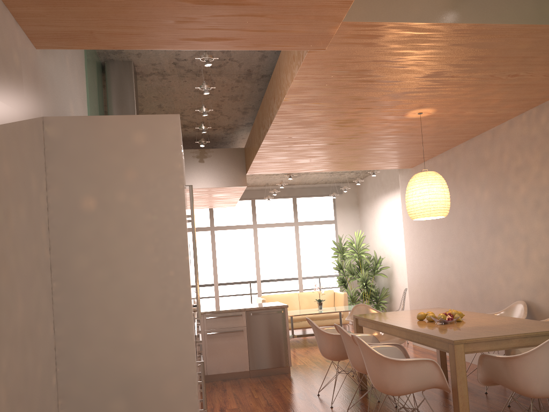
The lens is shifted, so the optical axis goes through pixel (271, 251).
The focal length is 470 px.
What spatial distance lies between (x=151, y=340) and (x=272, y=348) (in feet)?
12.3

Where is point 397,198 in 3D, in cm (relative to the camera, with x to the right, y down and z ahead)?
(256, -109, 961)

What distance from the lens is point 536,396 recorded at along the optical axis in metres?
3.06

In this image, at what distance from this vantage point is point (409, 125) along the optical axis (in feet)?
16.5

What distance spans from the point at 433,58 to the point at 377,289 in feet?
24.1

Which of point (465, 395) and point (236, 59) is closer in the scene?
point (465, 395)

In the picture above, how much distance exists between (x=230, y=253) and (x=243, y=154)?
15.0 feet

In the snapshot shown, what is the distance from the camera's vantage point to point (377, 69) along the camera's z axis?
3493 millimetres

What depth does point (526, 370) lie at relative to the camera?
303 cm

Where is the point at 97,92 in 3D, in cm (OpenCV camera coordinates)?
(-150, -139, 411)

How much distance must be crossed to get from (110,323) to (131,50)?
2755 mm

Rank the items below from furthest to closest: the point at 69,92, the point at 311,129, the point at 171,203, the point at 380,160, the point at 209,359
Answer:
1. the point at 380,160
2. the point at 209,359
3. the point at 311,129
4. the point at 69,92
5. the point at 171,203

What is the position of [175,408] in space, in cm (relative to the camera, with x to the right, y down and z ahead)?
(-52, 85, 256)

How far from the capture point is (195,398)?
2.58m

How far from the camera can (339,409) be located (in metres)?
4.53

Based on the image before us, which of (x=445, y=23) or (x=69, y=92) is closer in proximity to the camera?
(x=445, y=23)

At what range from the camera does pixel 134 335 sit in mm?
2549

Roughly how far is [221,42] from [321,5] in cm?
59

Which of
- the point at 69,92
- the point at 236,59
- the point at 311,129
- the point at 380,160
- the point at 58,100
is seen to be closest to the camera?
the point at 58,100

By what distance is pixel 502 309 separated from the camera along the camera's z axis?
5387 mm

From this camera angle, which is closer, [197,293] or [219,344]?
[197,293]

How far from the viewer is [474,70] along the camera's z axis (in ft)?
12.0

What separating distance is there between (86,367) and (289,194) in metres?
9.35
